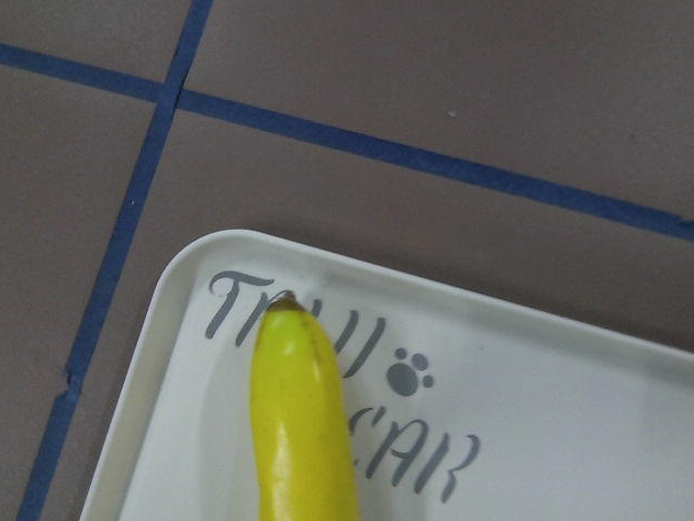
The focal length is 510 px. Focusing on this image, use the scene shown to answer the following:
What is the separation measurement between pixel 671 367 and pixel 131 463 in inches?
8.88

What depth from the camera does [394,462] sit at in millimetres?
210

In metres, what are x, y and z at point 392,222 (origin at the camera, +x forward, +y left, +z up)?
(0.223, -0.020, 0.017)

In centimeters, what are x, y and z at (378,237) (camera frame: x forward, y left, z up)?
(22.2, -1.4, 1.0)

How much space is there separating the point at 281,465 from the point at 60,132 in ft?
0.594

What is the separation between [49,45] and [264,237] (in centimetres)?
14.4

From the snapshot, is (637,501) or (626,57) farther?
(626,57)

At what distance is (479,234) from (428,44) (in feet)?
0.294

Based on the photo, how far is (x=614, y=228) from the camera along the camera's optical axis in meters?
0.217

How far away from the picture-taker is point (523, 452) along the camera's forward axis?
8.15 inches

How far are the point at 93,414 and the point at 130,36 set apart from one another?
173 mm

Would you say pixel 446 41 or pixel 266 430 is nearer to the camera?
pixel 266 430

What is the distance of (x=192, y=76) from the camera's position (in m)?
0.237

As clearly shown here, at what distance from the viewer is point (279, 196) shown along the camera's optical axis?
227 millimetres

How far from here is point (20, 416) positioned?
0.222 m

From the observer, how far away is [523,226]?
219mm

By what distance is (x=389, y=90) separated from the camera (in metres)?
0.230

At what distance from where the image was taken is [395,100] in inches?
9.03

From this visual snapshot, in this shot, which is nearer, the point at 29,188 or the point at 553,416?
the point at 553,416

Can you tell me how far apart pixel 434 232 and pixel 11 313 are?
0.191 metres

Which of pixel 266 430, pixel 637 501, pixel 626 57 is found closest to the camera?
pixel 266 430

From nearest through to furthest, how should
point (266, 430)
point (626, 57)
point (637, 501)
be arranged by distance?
point (266, 430)
point (637, 501)
point (626, 57)

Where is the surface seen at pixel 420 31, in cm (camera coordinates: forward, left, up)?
(23.2, -3.3, 10.4)
